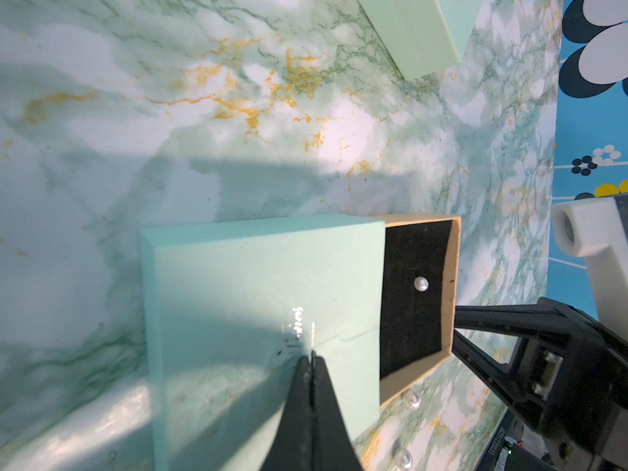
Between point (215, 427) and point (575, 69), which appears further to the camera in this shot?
point (575, 69)

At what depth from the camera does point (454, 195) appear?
241 millimetres

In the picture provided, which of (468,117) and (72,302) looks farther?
(468,117)

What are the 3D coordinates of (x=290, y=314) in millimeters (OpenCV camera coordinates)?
(-8, 26, 93)

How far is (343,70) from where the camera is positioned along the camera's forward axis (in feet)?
0.462

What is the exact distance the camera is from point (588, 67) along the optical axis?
449 mm

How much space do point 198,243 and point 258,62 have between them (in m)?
0.083

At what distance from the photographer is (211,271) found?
0.237ft

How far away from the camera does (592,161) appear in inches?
18.72

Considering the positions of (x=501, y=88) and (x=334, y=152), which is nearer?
(x=334, y=152)

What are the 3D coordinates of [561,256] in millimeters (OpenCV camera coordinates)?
(474, 36, 532)

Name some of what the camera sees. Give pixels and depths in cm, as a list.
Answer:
- pale bead (412, 399): 21.4 cm
- mint sleeve (263, 305): 8.5 cm

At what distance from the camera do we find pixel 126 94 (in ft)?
0.269

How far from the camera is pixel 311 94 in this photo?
12.9 centimetres

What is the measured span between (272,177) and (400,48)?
0.366 ft

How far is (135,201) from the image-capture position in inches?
3.43

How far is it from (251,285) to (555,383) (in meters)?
0.189
